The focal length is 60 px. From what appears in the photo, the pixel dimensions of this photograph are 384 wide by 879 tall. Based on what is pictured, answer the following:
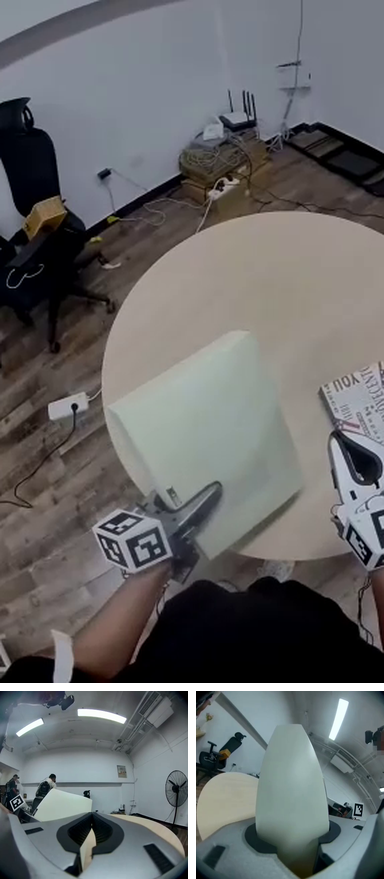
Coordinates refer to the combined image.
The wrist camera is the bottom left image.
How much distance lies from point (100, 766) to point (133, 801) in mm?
2044

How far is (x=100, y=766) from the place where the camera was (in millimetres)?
2055

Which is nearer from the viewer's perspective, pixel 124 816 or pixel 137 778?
pixel 124 816

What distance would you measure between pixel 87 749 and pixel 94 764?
0.763 metres

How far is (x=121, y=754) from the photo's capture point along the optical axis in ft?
7.514

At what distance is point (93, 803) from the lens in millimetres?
1950

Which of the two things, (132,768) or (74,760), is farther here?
(132,768)

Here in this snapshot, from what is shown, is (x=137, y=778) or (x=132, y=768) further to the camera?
(x=132, y=768)

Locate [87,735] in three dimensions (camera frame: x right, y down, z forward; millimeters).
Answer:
(-242, -1914, 1675)

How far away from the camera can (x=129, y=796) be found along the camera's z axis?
82.28 inches

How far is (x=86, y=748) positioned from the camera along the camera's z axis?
208.9 cm

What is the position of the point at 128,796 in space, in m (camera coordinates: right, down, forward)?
(1.471, 0.482, 2.089)

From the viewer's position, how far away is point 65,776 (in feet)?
6.069

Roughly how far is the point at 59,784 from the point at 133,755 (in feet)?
11.358

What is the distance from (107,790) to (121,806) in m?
0.908

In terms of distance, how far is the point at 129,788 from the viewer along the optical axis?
2133 millimetres

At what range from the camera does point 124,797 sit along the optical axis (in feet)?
6.814
